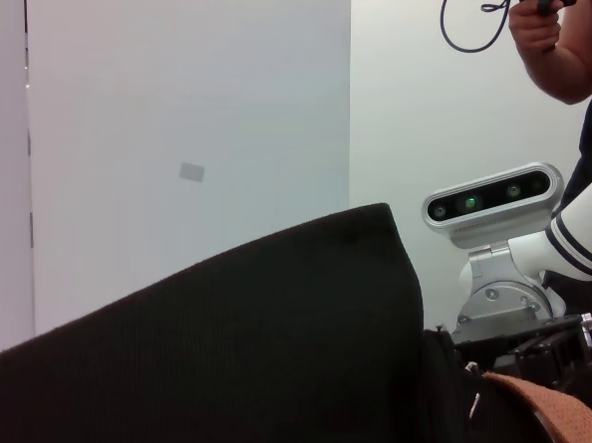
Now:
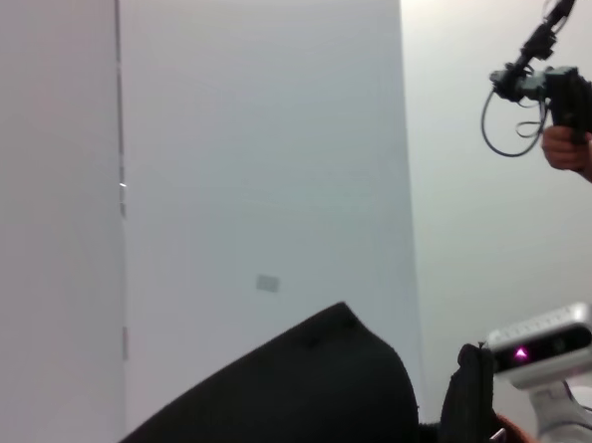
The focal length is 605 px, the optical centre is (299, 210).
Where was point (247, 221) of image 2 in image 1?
[169, 103]
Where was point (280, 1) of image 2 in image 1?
out of view
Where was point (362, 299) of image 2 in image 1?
[291, 191]
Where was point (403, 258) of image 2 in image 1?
[336, 150]
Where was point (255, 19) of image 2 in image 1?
out of view
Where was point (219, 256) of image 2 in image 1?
[138, 140]
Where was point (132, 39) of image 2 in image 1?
out of view
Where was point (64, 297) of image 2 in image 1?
out of view
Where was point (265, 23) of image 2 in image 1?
out of view
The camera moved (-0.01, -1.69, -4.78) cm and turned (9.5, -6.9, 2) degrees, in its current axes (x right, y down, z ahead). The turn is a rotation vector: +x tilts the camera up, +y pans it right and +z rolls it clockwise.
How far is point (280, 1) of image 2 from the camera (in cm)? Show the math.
Match in image 1: out of view, so can't triangulate
Depth ~ 85.9 cm
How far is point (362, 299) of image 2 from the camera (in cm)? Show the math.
Match in image 1: (291, 191)
Lens distortion: small
Without the rotation = (291, 191) rotated by (-9.5, 6.9, -2) degrees = (366, 291)
Parallax in y = 291 - 299 = -8 px, too small to triangulate
Depth ~ 81.6 cm
